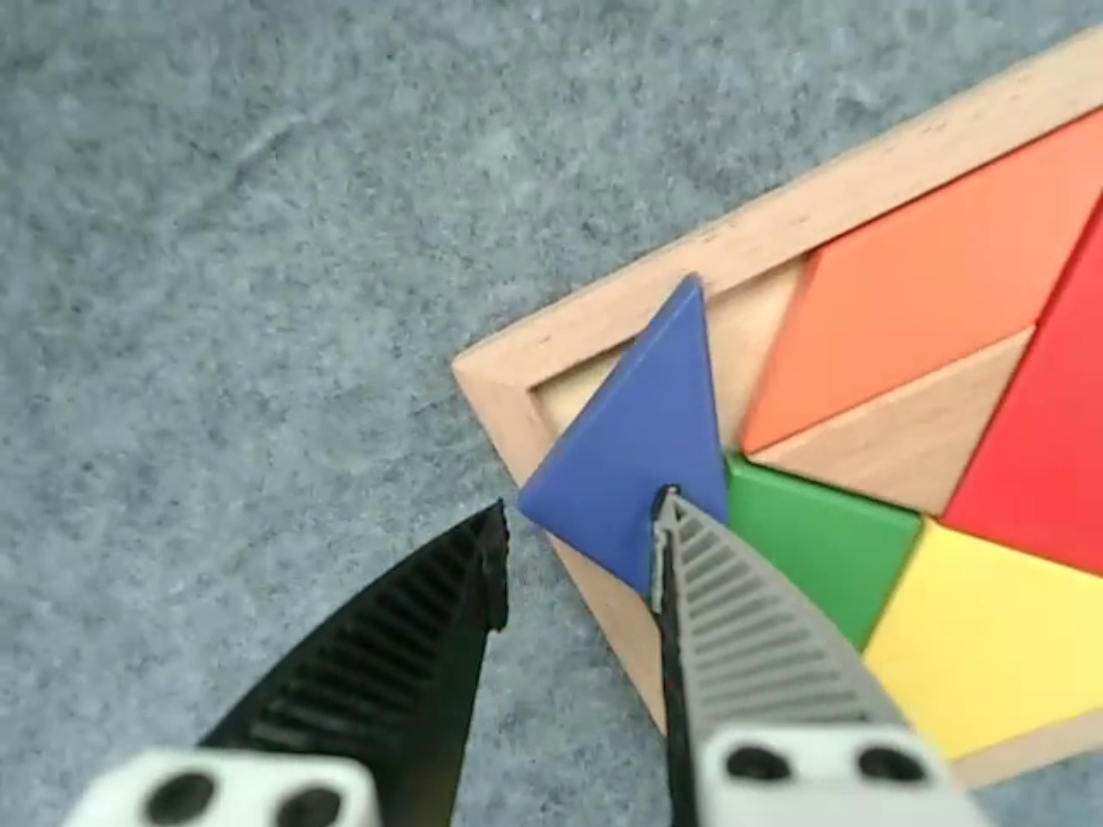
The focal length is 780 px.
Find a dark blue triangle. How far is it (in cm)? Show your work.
Pixel: (645, 435)
Edge pixels: (600, 388), (724, 483)
Size in pixels = sqrt((724 - 600)^2 + (483 - 388)^2) = 156 px
True size ≈ 2.5 cm
Depth = focal length * true size / size in pixels = 780 * 2.5 / 156 = 12.5 cm
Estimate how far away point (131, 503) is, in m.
0.15
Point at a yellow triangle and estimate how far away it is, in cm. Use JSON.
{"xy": [986, 646], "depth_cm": 14.0}
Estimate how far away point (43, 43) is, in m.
0.12
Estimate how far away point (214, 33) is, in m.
0.12
